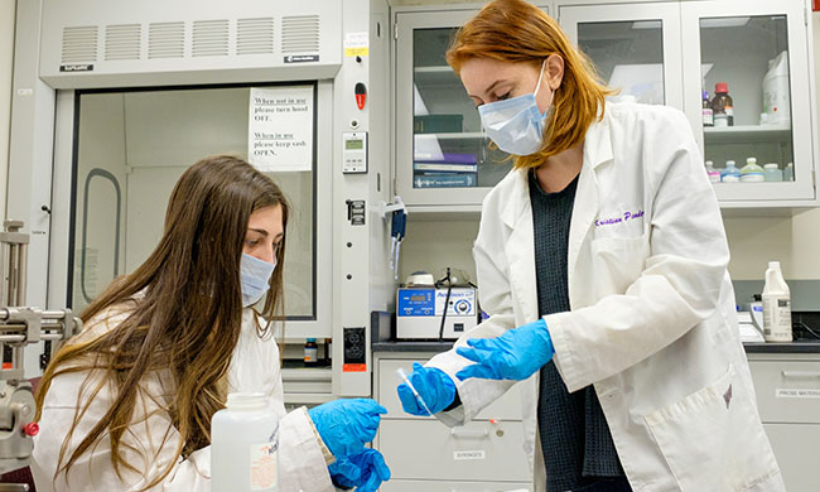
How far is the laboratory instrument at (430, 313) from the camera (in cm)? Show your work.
Edges: (395, 313), (479, 313)
Actual size ≈ 29.8 cm
Size in pixels = 479 − 395 = 84 px
Focal length ≈ 650 px
Depth = focal length × actual size ÷ size in pixels = 650 × 29.8 ÷ 84 = 230.6 cm
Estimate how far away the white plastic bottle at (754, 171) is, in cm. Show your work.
Edges: (751, 157), (751, 182)
Actual size ≈ 9.5 cm
Size in pixels = 182 − 157 = 25 px
Depth = focal length × actual size ÷ size in pixels = 650 × 9.5 ÷ 25 = 247.0 cm
